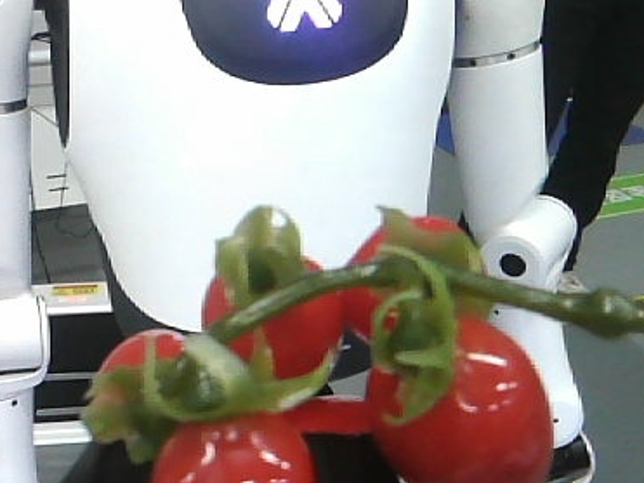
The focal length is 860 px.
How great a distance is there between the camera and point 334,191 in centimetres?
64.2

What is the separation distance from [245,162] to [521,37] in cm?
30.1

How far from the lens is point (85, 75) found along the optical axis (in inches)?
23.64

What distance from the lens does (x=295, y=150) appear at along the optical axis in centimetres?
61.7

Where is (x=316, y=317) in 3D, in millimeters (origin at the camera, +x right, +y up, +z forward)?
(-1, -9, 101)

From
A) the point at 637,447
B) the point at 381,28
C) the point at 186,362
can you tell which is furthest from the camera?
the point at 637,447

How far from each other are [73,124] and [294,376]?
0.57m

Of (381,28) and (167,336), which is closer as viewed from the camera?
(167,336)

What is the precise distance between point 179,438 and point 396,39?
56.4 cm

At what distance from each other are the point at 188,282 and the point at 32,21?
219 millimetres

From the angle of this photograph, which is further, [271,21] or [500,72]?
[500,72]

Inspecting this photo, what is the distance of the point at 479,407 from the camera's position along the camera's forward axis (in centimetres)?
9.8

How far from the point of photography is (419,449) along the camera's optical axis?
99 mm

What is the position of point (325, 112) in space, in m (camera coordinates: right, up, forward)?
(0.002, 0.092, 0.615)

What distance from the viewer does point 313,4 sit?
23.45 inches

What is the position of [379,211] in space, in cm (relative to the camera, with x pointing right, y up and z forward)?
(4.0, 2.1, 61.5)

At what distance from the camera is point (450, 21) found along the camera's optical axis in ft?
2.26

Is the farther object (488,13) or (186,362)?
(488,13)

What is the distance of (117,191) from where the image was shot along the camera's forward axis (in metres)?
0.63

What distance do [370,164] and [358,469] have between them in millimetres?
557

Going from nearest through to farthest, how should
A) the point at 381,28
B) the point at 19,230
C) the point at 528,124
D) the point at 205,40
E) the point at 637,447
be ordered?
1. the point at 205,40
2. the point at 381,28
3. the point at 19,230
4. the point at 528,124
5. the point at 637,447

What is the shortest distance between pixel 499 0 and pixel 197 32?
29.3 cm

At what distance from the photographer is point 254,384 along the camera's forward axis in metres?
0.09
